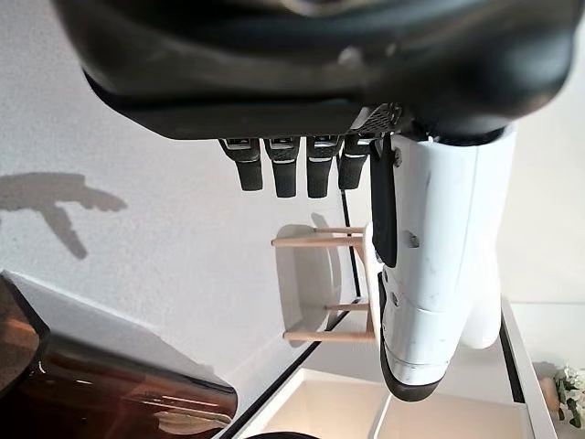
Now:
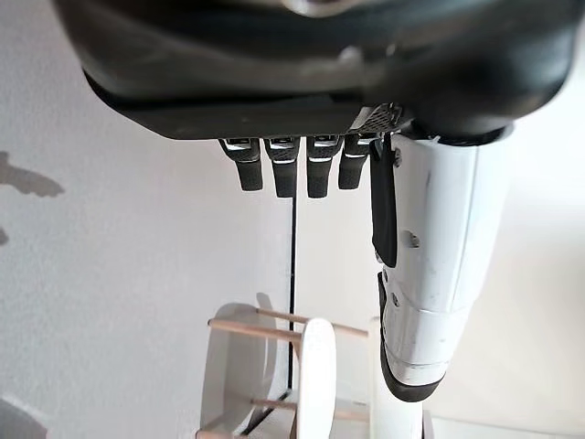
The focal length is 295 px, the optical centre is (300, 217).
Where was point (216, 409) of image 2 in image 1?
[295, 314]
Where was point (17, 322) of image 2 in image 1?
[109, 253]
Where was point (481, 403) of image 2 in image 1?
[561, 282]
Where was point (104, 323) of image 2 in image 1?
[181, 249]
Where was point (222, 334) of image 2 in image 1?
[286, 250]
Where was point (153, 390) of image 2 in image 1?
[237, 301]
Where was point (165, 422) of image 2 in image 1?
[255, 326]
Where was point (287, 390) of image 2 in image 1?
[356, 297]
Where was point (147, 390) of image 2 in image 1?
[233, 301]
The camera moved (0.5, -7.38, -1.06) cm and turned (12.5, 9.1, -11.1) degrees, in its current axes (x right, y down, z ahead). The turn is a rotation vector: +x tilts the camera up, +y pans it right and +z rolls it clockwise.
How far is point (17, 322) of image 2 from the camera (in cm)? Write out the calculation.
In image 1: (109, 253)
Lens distortion: small
Without the rotation = (109, 253) rotated by (-12.5, -9.1, 11.1) degrees = (13, 280)
Disparity in y = 280 - 322 = -42 px
Pixels from centre = 280 - 217 = 63 px
Depth = (focal length * move down - pixels from centre * move ahead) / disparity = (295 * (-7.38) - 63 * (-1.06)) / (-42) = (-2177.1 - (-66.78)) / (-42) = -2110.32 / (-42) = 50.2 cm
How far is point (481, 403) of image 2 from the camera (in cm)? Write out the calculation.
In image 1: (561, 282)
Lens distortion: small
Without the rotation = (561, 282) rotated by (-12.5, -9.1, 11.1) degrees = (483, 387)
Disparity in y = 387 - 403 = -16 px
Pixels from centre = 387 - 217 = 170 px
Depth = (focal length * move down - pixels from centre * move ahead) / disparity = (295 * (-7.38) - 170 * (-1.06)) / (-16) = (-2177.1 - (-180.2)) / (-16) = -1996.9 / (-16) = 124.8 cm
